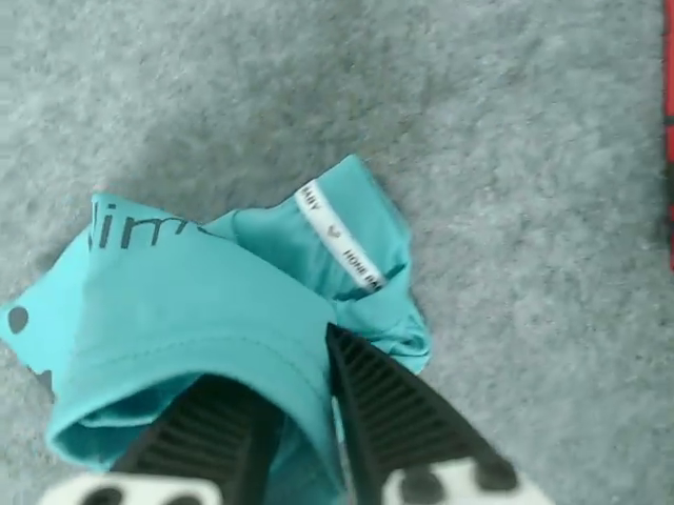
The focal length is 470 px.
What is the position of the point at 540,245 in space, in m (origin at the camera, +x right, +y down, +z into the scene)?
(0.095, -0.003, 0.221)

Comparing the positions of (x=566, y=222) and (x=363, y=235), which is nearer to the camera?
(x=363, y=235)

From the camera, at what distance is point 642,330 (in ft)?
0.740

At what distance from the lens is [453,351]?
223 millimetres

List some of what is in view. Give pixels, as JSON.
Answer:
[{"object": "crumpled teal shirt", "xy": [211, 306]}]

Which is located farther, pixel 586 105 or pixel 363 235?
pixel 586 105

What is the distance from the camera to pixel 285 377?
109mm

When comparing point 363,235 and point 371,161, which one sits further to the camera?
point 371,161

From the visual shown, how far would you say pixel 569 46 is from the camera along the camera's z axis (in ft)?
0.702

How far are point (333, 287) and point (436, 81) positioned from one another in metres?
0.106

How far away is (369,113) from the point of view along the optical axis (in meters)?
0.214

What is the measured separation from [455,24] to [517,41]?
29 millimetres

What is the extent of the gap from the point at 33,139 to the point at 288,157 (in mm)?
112

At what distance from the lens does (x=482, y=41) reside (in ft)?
0.698

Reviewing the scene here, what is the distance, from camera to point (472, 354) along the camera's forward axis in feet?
0.734

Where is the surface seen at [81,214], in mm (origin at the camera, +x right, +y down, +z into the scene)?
(-113, -17, 213)

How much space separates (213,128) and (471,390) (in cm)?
16.9

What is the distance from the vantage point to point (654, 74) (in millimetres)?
216
